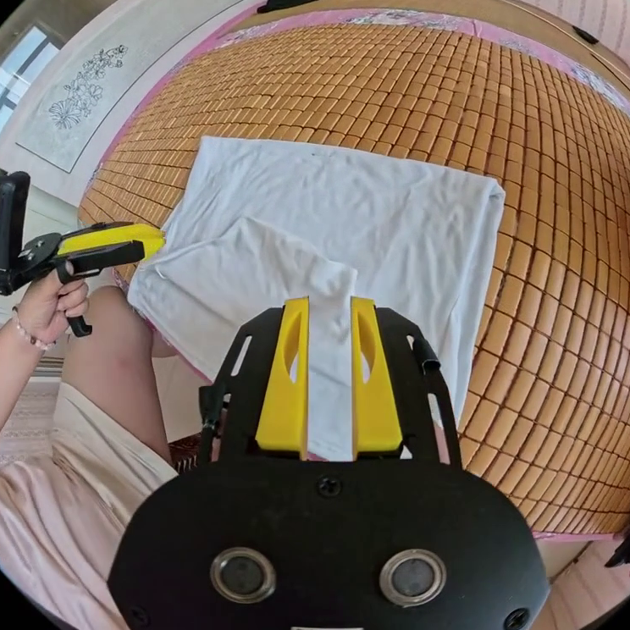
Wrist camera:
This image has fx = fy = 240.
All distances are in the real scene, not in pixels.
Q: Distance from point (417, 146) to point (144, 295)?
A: 393 millimeters
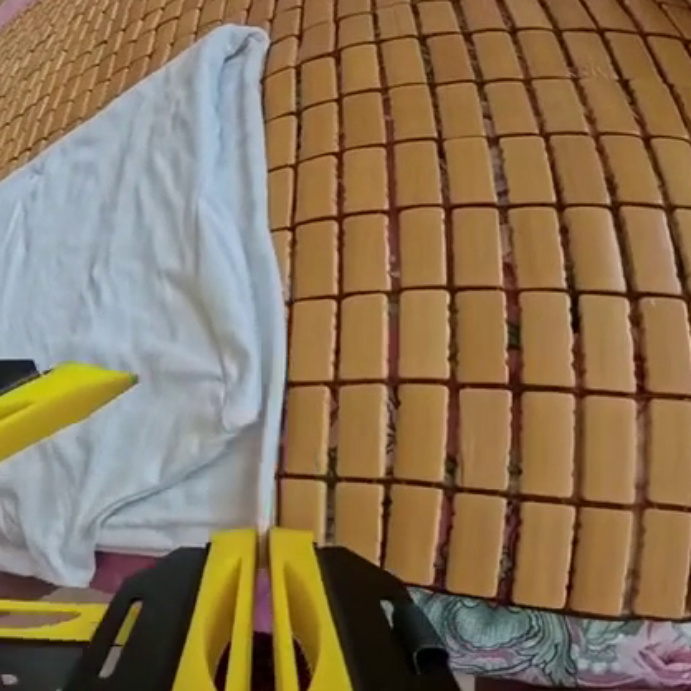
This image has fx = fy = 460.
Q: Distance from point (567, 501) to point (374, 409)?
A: 73 millimeters
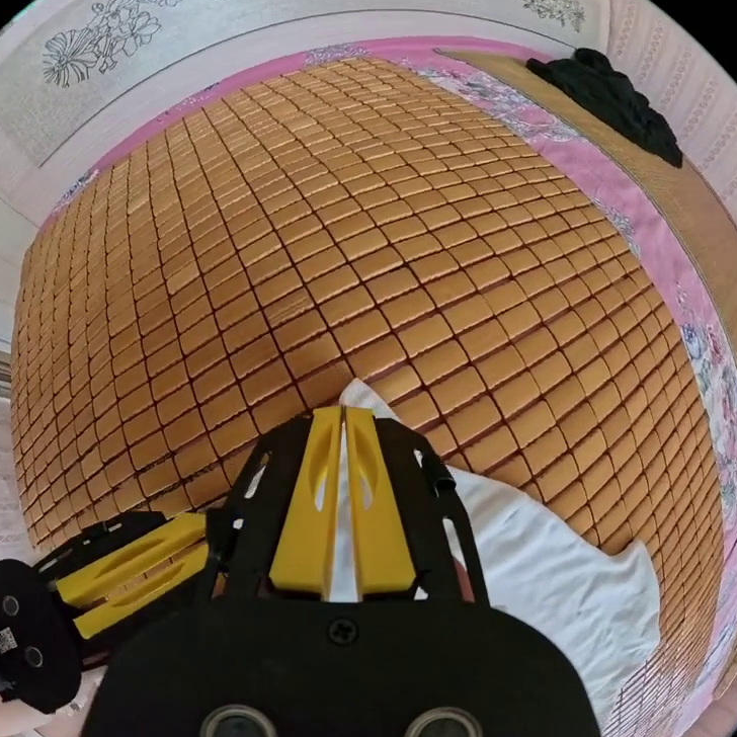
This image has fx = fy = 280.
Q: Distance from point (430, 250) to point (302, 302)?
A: 101 millimeters
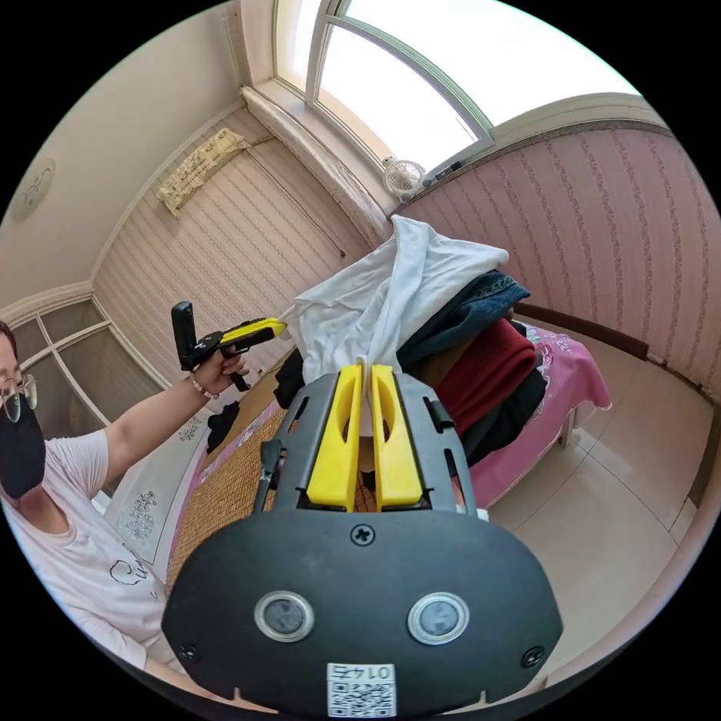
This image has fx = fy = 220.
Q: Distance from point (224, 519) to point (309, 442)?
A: 672 millimeters
